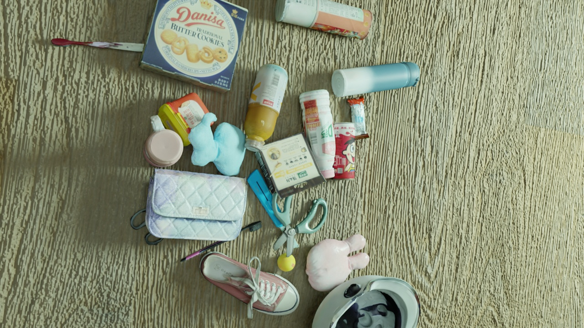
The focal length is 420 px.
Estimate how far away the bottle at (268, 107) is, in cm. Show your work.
Edges: (275, 64), (252, 151)
True size ~ 19.1 cm
Size in the image = sqrt((275 - 252)**2 + (151 - 64)**2) = 90 px
Distance = focal length * true size / size in the image = 420 * 19.1 / 90 = 89.1 cm
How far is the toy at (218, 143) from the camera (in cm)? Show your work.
Edges: (188, 134), (245, 153)
True size ~ 12.2 cm
Size in the image = sqrt((245 - 188)**2 + (153 - 134)**2) = 60 px
Distance = focal length * true size / size in the image = 420 * 12.2 / 60 = 85.4 cm
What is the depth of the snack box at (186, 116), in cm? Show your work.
Edges: (158, 112), (190, 143)
True size ~ 8.9 cm
Size in the image = sqrt((190 - 158)**2 + (143 - 112)**2) = 45 px
Distance = focal length * true size / size in the image = 420 * 8.9 / 45 = 83.1 cm
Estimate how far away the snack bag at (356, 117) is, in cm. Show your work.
Edges: (355, 98), (363, 138)
True size ~ 9.8 cm
Size in the image = sqrt((363 - 355)**2 + (138 - 98)**2) = 41 px
Distance = focal length * true size / size in the image = 420 * 9.8 / 41 = 100.4 cm
